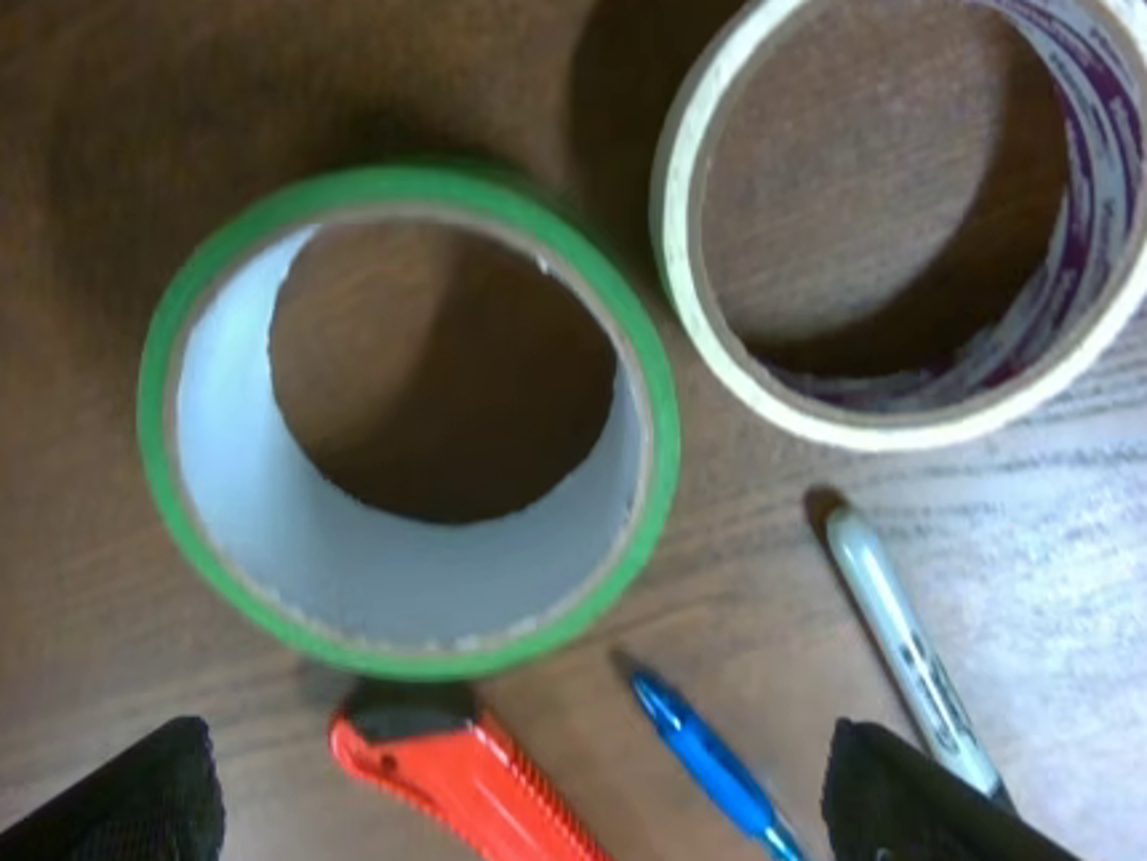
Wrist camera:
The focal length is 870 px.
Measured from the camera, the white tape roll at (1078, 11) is 14.2 cm away.
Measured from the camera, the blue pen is 21.3 cm away.
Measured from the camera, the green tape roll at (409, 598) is 17.0 cm away.
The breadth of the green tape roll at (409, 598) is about 8.7 cm.
